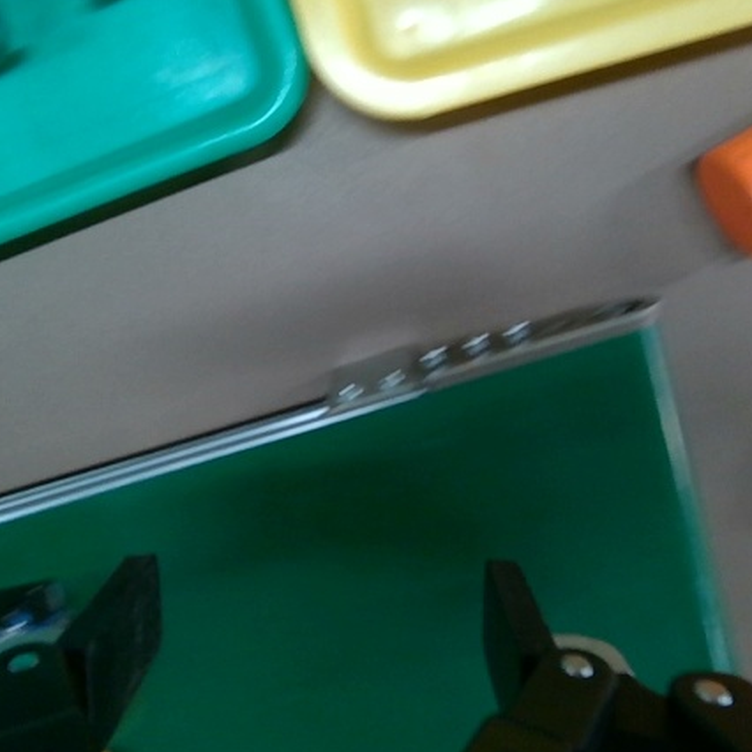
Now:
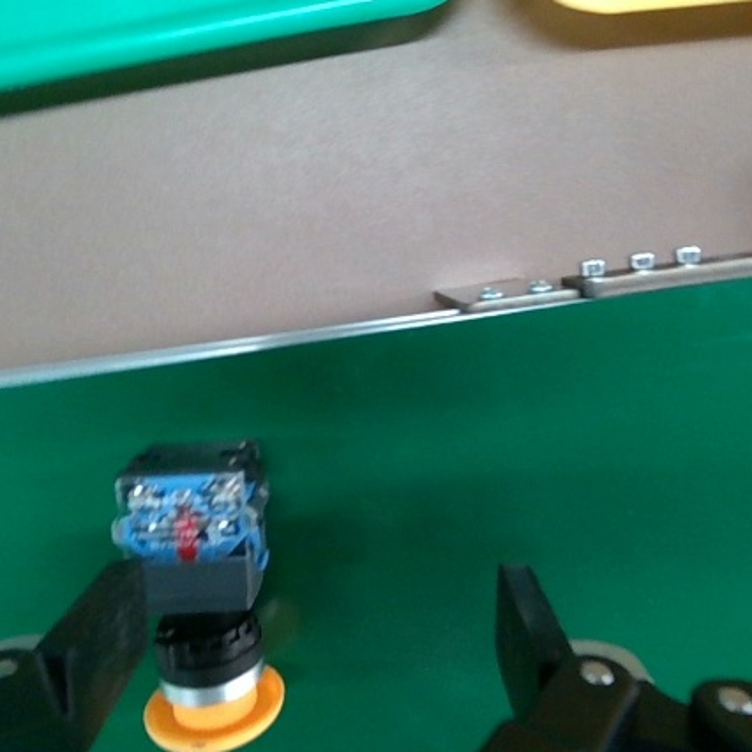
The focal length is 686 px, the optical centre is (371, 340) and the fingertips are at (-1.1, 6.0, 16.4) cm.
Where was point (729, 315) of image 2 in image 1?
[557, 386]
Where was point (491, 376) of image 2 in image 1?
[359, 468]
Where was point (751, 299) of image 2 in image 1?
[573, 369]
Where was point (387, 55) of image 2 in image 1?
[254, 171]
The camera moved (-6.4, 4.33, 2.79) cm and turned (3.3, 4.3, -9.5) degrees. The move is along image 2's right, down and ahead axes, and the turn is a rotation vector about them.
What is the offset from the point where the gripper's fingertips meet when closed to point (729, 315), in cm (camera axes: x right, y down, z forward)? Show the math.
Same point in image 1: (557, 386)
Lens distortion: small
Without the rotation = (557, 386) rotated by (-3.3, -4.3, 9.5) degrees = (491, 450)
Shift in x = 491 - 729 = -238 px
Pixels from centre = 491 - 371 = 120 px
Depth = (focal length * move right - pixels from centre * move ahead) / shift = (686 * (-6.4) - 120 * 2.79) / (-238) = (-4390.4 - 334.8) / (-238) = -4725.2 / (-238) = 19.9 cm
Right of the camera = (x - centre x) * depth / focal length = (729 - 371) * 19.9 / 686 = 10.4 cm
Down from the camera = (y - centre y) * depth / focal length = (315 - 340) * 19.9 / 686 = -0.7 cm
From the fingertips = (right, down, depth) - fingertips = (10.4, -0.7, 19.9) - (-1.1, 6.0, 16.4) = (11.5, -6.7, 3.5) cm
Would the fingertips close on that exact spot? no
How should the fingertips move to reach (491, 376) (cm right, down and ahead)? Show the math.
Same point in image 1: (359, 468)
Lens distortion: small
Without the rotation = (359, 468) rotated by (-3.3, -4.3, 9.5) degrees = (282, 502)
Shift in x = 282 - 491 = -209 px
Pixels from centre = 282 - 371 = -89 px
Depth = (focal length * move right - pixels from centre * move ahead) / shift = (686 * (-6.4) - (-89) * 2.79) / (-209) = (-4390.4 - (-248.31)) / (-209) = -4142.09 / (-209) = 19.8 cm
Right of the camera = (x - centre x) * depth / focal length = (491 - 371) * 19.8 / 686 = 3.5 cm
Down from the camera = (y - centre y) * depth / focal length = (376 - 340) * 19.8 / 686 = 1.0 cm
From the fingertips = (right, down, depth) - fingertips = (3.5, 1.0, 19.8) - (-1.1, 6.0, 16.4) = (4.6, -5.0, 3.4) cm
Would the fingertips close on that exact spot? no
